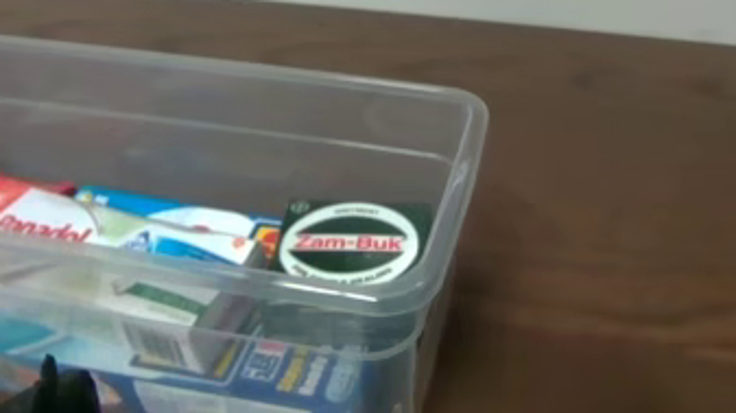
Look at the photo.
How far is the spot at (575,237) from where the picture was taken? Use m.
Estimated at 0.374 m.
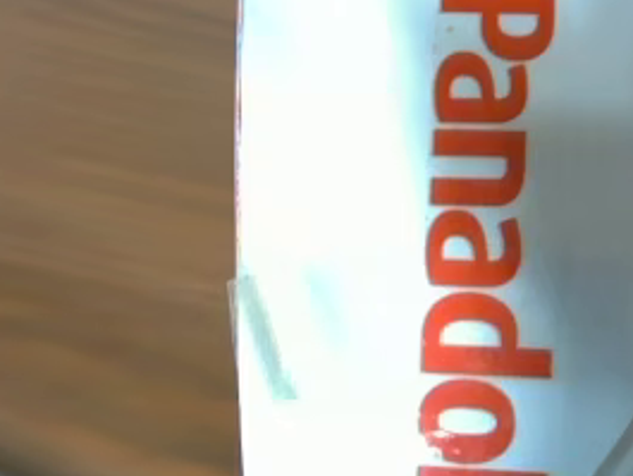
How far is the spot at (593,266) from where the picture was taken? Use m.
Estimated at 0.066 m.
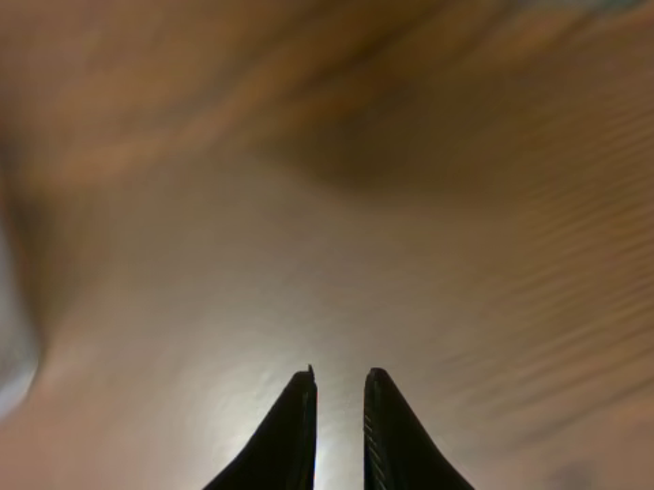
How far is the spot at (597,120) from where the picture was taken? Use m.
Estimated at 0.184 m.
